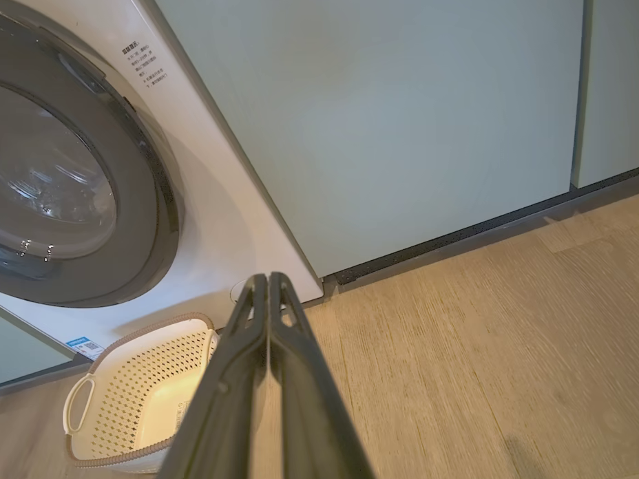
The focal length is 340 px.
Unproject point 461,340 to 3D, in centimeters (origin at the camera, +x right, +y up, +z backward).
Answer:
(21.6, -15.7, -55.4)

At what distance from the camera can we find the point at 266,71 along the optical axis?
1.240 feet

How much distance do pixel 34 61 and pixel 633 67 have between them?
2.261ft

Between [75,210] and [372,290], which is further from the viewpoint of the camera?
[372,290]

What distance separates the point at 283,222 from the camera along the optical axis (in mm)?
538

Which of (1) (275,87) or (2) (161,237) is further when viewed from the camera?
(2) (161,237)

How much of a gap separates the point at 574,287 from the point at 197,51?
0.620 m

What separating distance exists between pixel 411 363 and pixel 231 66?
1.626 ft

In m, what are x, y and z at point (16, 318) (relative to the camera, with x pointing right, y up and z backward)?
(-0.643, -0.171, -0.618)

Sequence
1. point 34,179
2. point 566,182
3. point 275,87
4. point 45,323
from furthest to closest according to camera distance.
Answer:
1. point 45,323
2. point 566,182
3. point 34,179
4. point 275,87

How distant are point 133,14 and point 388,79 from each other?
288mm

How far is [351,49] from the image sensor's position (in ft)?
1.242

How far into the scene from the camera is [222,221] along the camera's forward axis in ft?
1.665

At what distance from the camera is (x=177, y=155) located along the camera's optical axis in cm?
42.5

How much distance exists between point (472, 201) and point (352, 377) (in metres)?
0.337

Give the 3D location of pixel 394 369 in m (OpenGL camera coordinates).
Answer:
(0.116, -0.207, -0.552)

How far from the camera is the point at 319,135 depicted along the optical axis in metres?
0.440

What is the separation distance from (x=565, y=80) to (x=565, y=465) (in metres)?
0.457

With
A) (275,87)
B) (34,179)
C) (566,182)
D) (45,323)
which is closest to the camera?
(275,87)

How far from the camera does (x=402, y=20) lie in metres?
0.369

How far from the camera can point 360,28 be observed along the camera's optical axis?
36.7 centimetres

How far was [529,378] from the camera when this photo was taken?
0.489 metres
